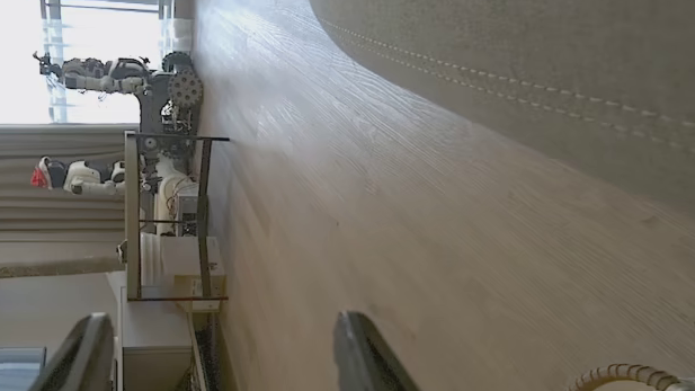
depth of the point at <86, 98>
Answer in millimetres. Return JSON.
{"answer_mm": 3606}

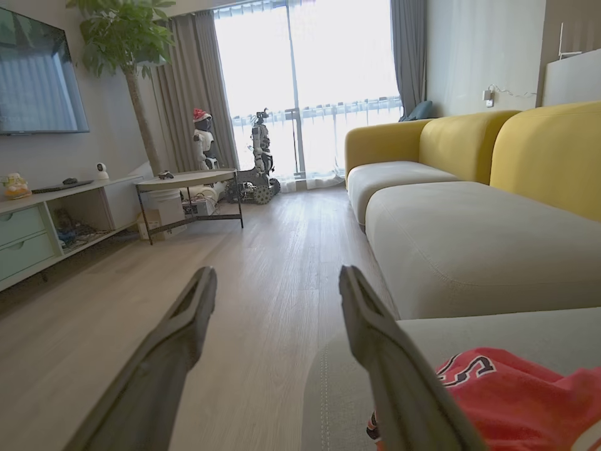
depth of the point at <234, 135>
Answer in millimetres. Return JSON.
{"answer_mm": 3806}

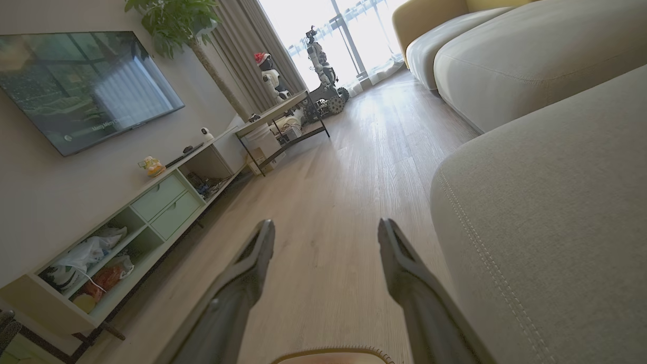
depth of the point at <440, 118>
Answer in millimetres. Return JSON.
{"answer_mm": 1485}

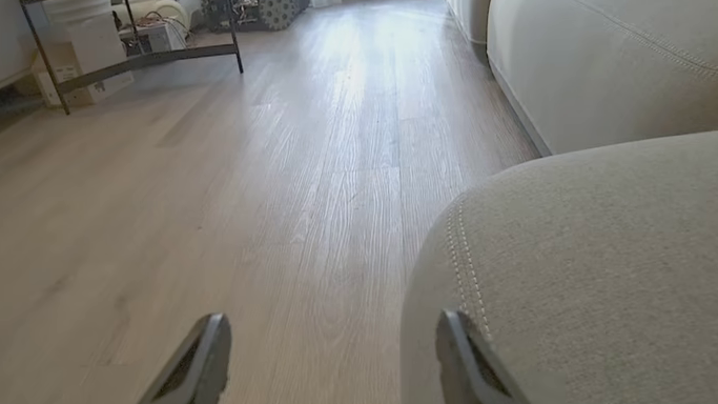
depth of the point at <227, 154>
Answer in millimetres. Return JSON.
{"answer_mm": 1401}

